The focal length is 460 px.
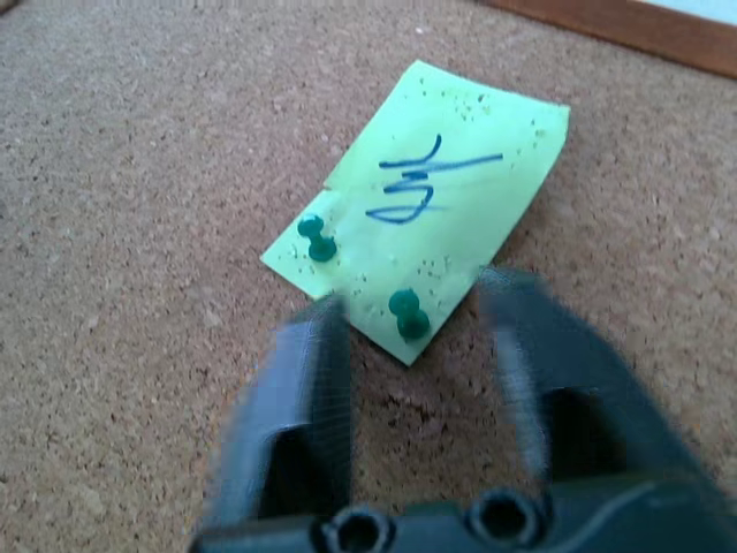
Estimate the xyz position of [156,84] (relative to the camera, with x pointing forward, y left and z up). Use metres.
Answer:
(0.169, 0.078, 0.072)

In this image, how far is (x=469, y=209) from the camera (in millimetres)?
124

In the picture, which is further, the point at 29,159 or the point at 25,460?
the point at 29,159

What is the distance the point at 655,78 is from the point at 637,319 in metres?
0.08

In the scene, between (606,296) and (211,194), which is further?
(211,194)

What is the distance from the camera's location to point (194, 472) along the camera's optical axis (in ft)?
0.34

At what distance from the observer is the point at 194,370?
0.12 m

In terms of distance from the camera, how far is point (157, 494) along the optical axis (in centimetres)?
10.4

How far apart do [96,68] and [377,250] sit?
0.474ft

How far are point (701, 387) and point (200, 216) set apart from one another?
0.14 m

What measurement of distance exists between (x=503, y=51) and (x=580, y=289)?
8.9 cm

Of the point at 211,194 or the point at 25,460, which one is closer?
the point at 25,460

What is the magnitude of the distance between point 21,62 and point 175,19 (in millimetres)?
68

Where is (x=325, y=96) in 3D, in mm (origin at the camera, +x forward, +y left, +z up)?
(154, 13, 61)

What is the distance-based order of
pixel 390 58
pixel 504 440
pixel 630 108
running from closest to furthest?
pixel 504 440 → pixel 630 108 → pixel 390 58

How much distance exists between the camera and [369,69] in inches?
6.18

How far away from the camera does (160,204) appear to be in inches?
5.60

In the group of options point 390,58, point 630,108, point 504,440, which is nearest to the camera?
point 504,440

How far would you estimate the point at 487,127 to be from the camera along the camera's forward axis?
135 millimetres

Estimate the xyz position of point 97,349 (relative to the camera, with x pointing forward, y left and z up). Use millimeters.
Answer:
(123, 72, -20)

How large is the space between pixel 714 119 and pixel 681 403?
87 mm

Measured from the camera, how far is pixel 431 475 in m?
0.10

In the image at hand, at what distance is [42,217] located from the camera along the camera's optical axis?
5.79 inches
